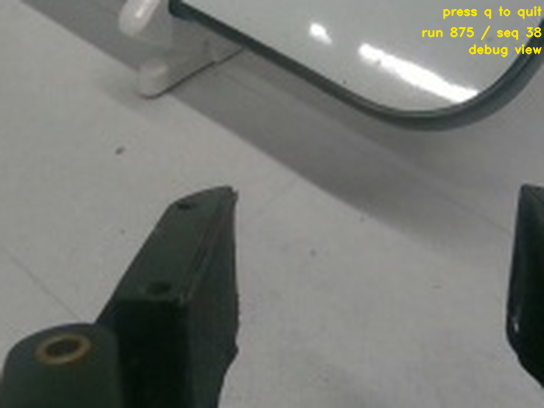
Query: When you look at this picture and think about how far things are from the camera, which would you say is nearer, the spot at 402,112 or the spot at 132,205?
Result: The spot at 402,112.
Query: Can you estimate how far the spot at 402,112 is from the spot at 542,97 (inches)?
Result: 3.1 inches.
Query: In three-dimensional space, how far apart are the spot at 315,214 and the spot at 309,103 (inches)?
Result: 1.9 inches.
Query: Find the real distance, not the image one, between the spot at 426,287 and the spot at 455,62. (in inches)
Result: 2.3 inches.
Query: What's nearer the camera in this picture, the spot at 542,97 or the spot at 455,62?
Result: The spot at 455,62.
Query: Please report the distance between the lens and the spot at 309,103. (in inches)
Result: 8.4 inches.
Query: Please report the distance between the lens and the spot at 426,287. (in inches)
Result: 6.5 inches.
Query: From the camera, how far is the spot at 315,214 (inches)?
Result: 7.2 inches.
